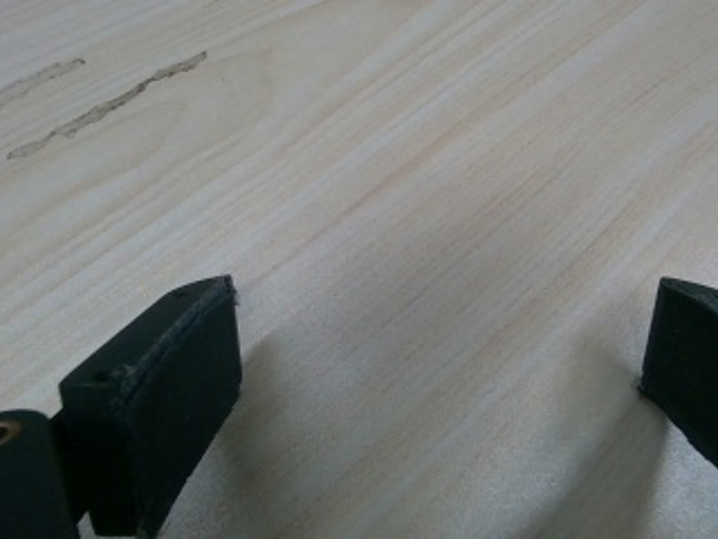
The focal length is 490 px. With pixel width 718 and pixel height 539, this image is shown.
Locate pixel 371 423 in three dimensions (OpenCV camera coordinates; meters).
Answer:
(0.003, 0.033, 0.103)

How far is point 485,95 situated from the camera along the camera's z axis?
0.14 m

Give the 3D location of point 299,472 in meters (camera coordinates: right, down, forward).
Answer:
(-0.012, 0.041, 0.100)

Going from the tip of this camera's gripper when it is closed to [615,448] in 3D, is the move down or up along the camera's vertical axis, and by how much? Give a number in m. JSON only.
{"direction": "down", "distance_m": 0.030}

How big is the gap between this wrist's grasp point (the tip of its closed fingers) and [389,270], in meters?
0.01

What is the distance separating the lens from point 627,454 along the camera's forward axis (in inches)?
3.77

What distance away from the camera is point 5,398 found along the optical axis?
0.369 ft

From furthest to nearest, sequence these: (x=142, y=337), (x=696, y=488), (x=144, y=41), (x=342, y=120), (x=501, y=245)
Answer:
(x=144, y=41), (x=342, y=120), (x=501, y=245), (x=696, y=488), (x=142, y=337)

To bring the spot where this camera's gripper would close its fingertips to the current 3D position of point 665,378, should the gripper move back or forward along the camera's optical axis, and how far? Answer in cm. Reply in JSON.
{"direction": "back", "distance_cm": 3.0}

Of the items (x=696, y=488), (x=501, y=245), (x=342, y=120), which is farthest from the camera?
(x=342, y=120)

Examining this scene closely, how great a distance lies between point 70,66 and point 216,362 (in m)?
0.13

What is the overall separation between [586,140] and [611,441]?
8.1 centimetres

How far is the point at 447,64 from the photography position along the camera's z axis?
5.88 inches

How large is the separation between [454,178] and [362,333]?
0.05m

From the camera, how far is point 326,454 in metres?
0.10

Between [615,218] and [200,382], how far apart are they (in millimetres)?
105

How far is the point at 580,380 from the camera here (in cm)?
10.3

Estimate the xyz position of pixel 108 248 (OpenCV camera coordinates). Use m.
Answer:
(-0.063, -0.005, 0.128)

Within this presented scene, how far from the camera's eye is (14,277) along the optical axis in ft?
0.41

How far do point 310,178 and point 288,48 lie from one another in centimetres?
5.3

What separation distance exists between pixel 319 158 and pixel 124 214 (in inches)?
2.09

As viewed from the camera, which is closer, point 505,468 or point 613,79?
point 505,468

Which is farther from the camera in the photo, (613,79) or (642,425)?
(613,79)

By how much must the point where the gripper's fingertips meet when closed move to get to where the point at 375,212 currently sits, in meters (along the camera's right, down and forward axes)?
(-0.015, -0.022, 0.014)

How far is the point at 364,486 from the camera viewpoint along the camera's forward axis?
98mm

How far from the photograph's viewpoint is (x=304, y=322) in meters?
0.12

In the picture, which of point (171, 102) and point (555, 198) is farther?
point (171, 102)
